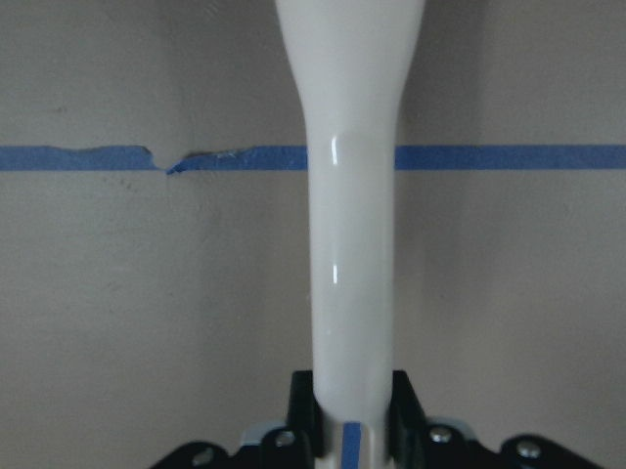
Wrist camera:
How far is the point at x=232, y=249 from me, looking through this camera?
about 19.4 cm
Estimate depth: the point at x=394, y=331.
about 21.3 cm
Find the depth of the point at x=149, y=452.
about 25.3 cm
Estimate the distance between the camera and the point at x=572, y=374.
about 22.6 cm
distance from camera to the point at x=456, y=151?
about 17.3 cm
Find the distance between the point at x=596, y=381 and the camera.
about 22.9 cm
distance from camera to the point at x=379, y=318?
about 12.3 cm
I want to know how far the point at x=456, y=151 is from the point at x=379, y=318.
about 8.2 cm
